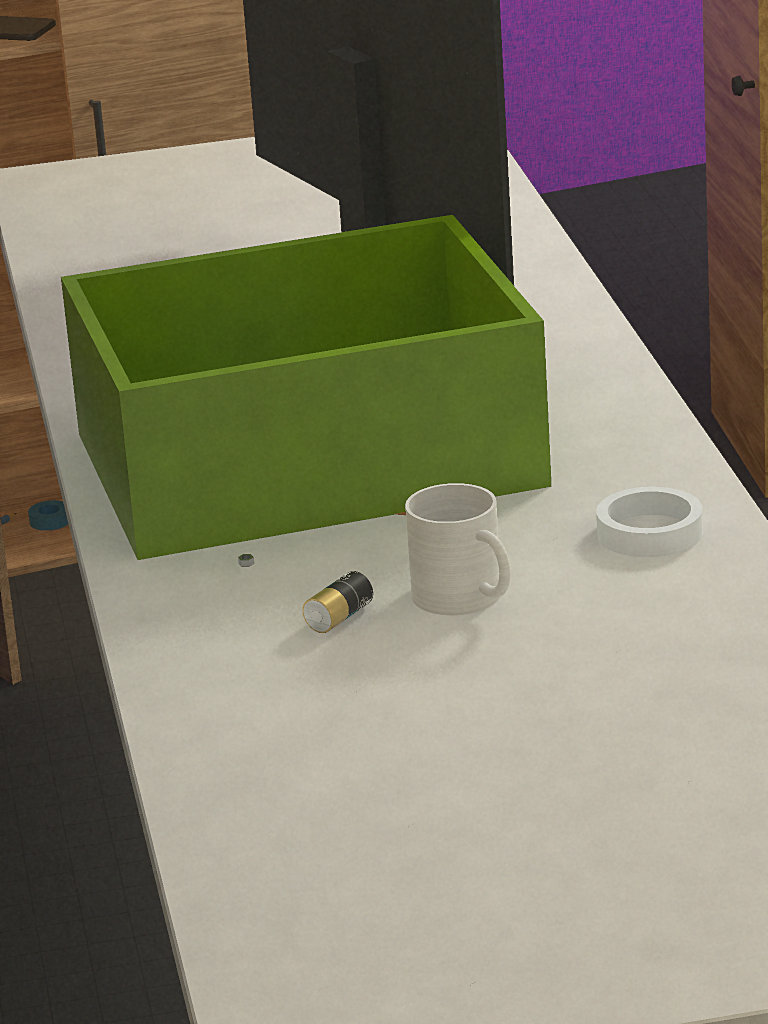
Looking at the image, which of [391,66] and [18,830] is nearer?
[391,66]

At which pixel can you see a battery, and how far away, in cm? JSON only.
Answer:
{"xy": [337, 602], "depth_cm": 281.6}

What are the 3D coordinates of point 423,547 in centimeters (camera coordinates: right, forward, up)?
(3.4, 282.0, -3.1)

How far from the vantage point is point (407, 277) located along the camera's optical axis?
3.25 m

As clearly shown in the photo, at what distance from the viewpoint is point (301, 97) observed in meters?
3.54

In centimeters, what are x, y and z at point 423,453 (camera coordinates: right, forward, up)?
(3.7, 301.0, 5.4)

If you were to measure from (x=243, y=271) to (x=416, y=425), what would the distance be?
0.31 meters

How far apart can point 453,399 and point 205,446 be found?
0.774 ft

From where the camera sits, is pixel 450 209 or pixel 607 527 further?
pixel 450 209

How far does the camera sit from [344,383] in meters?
2.96

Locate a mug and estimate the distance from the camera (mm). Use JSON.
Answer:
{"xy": [455, 549], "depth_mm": 2810}

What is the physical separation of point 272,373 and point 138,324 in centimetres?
30.0

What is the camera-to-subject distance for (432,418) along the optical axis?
2997 mm

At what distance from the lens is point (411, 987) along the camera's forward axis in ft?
7.64

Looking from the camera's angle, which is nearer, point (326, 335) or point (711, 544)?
point (711, 544)

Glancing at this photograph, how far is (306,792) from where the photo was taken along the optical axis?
2583mm

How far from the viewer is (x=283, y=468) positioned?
2977mm

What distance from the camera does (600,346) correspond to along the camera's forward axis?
3.35 meters

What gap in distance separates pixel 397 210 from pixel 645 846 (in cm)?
111.6
